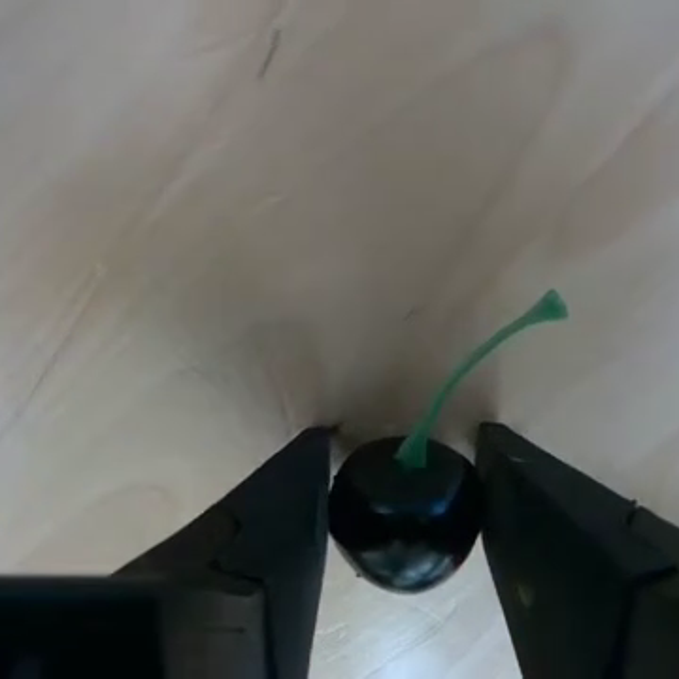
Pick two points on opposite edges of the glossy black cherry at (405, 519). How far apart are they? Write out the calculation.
Real span: about 2.0 cm
Edges: (405, 466), (405, 591)
Apparent span = 591 - 466 = 125 px
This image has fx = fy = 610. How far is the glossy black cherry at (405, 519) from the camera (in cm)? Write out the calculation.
Distance from the camera = focal length * real span / apparent span = 610 * 2.0 / 125 = 9.8 cm
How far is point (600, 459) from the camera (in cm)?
10.8
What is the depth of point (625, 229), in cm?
8.8
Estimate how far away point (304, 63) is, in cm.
7.8
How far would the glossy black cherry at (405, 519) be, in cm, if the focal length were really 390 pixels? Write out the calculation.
Distance from the camera = focal length * real span / apparent span = 390 * 2.0 / 125 = 6.2 cm
